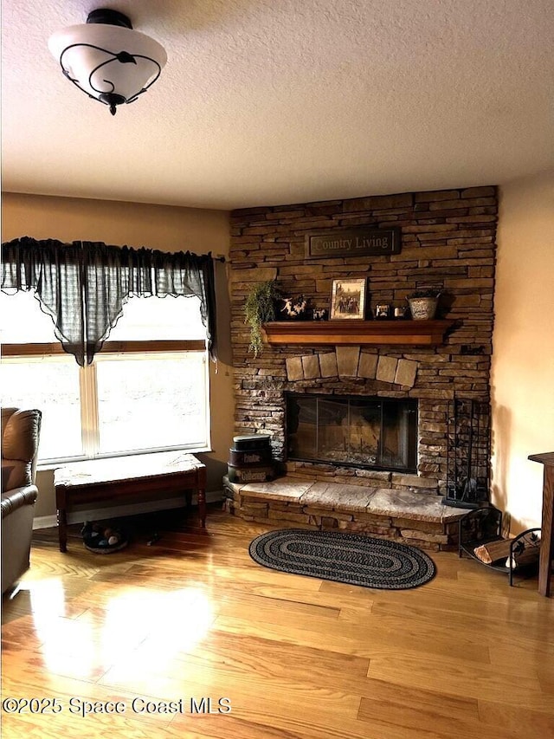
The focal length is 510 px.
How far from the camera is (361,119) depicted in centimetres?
232

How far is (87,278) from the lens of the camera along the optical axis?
3.66 metres

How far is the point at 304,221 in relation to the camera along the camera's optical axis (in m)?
3.93

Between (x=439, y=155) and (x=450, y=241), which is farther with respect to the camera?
(x=450, y=241)

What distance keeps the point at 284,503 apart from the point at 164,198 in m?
2.42

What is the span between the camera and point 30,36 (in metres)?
1.66

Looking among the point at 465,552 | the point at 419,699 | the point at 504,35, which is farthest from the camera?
the point at 465,552

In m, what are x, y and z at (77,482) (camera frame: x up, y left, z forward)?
(-0.74, 1.30, 3.30)

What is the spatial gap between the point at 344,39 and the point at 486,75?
622mm

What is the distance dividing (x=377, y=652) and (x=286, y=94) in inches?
97.0

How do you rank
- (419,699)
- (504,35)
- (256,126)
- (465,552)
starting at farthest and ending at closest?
(465,552)
(256,126)
(419,699)
(504,35)

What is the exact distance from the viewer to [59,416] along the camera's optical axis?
3805mm

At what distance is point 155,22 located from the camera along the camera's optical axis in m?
1.61

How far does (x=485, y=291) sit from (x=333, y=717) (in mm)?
2736

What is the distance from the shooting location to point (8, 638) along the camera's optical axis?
2408 millimetres

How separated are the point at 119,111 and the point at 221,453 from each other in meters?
2.75

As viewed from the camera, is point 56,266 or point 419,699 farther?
point 56,266

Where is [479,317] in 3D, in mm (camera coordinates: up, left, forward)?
(363, -1417, 3529)

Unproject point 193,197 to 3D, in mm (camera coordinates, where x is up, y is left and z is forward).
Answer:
(1256, 609, 3688)

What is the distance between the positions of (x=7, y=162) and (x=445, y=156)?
2.49m

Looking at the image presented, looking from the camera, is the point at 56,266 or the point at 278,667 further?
the point at 56,266

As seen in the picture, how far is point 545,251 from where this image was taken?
3156 mm

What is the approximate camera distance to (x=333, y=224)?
387 centimetres
